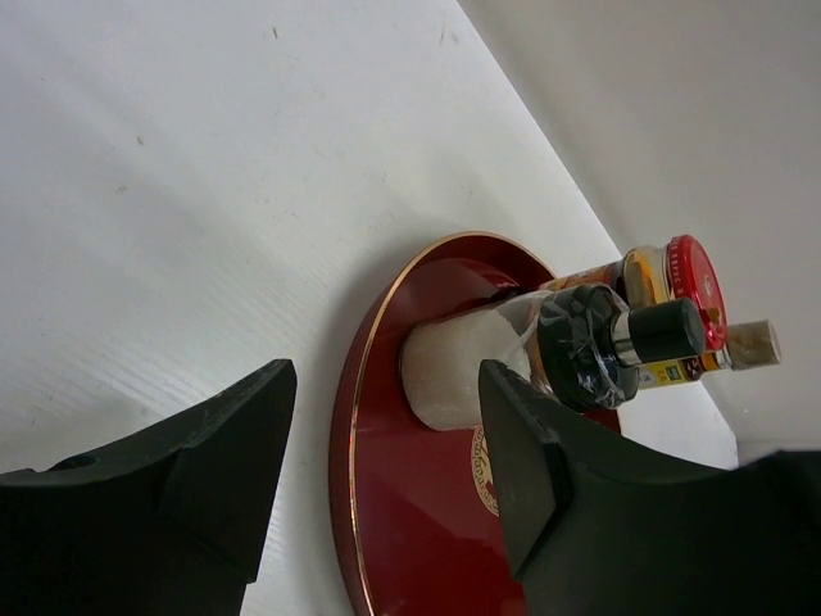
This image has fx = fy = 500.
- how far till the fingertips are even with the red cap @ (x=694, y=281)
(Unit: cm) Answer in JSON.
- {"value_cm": 9.2}
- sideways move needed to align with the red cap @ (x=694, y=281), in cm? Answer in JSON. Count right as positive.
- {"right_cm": 15.5}
